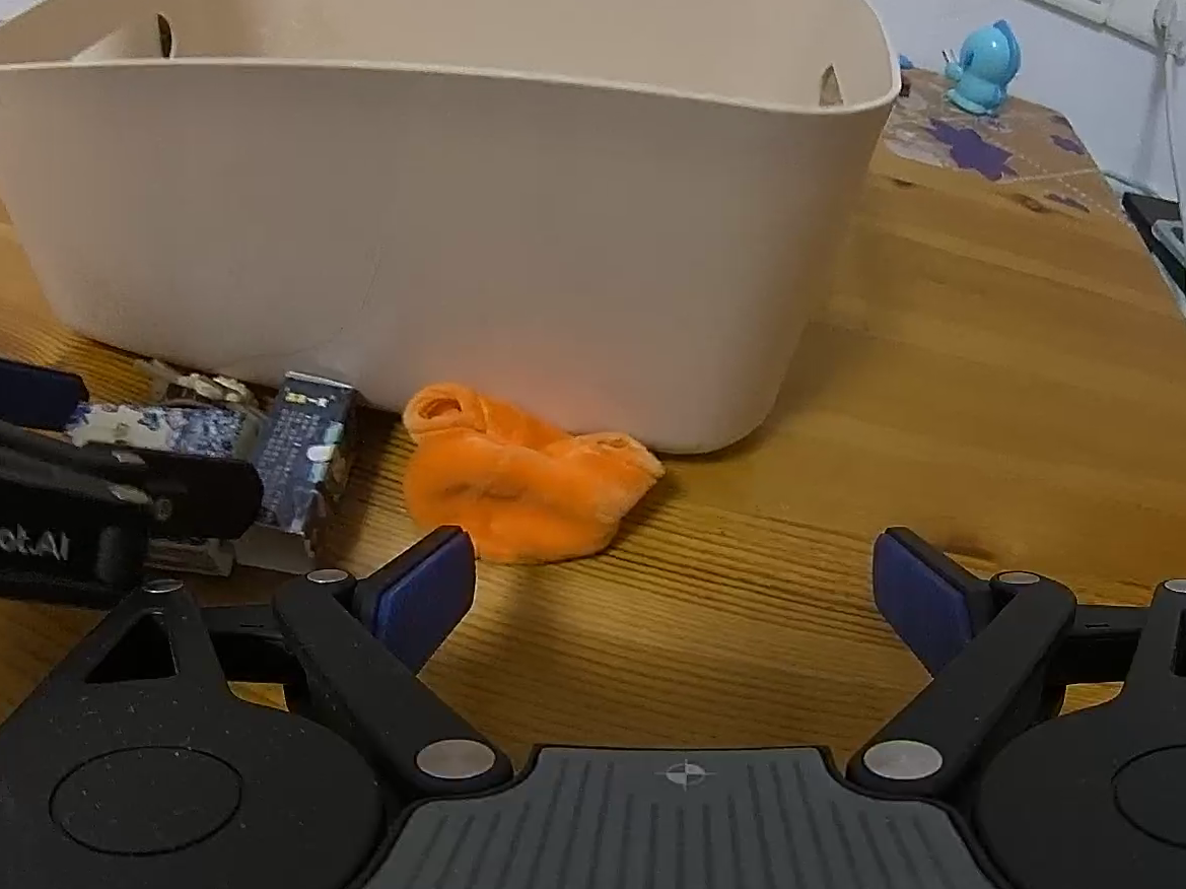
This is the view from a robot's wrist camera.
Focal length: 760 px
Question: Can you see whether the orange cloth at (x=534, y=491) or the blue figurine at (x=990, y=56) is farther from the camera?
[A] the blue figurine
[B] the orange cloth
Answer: A

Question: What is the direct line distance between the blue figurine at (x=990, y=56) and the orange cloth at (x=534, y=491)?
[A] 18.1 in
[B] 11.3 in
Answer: A

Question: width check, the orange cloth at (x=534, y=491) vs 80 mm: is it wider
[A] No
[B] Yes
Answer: A

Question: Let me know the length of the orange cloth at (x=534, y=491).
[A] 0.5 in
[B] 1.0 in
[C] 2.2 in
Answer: C

